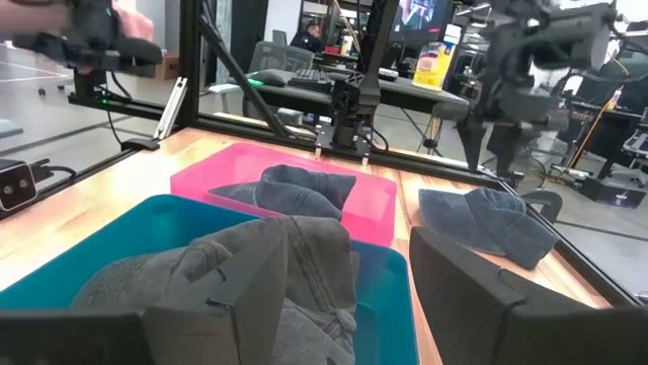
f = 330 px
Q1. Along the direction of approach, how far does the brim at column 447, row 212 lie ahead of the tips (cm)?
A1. 35.9 cm

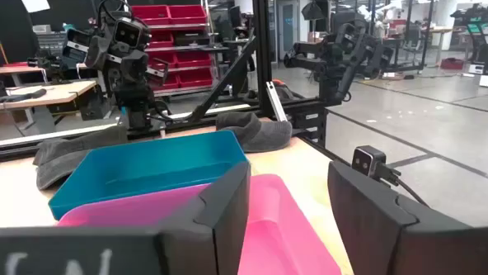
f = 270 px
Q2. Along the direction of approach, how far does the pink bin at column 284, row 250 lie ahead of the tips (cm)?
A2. 15.7 cm

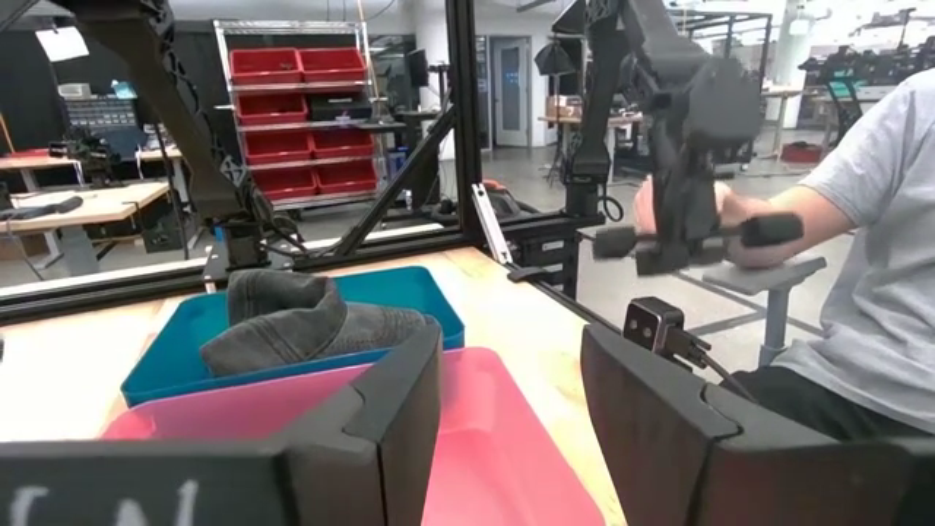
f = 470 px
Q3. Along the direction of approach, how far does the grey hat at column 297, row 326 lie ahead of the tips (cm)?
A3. 23.8 cm

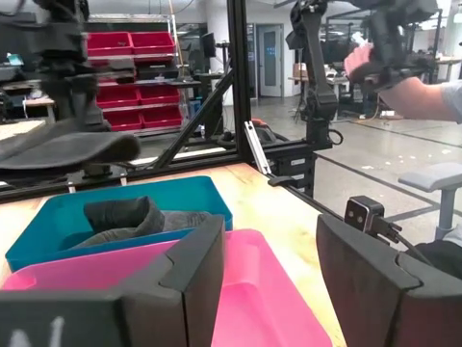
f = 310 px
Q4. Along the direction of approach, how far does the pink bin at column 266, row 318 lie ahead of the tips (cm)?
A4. 15.7 cm

